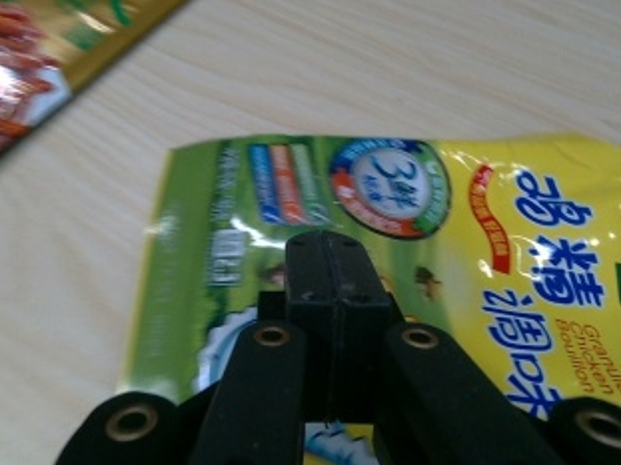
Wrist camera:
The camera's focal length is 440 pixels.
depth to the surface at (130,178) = 161 millimetres
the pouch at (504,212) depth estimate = 146 millimetres
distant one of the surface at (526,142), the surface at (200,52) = the surface at (200,52)
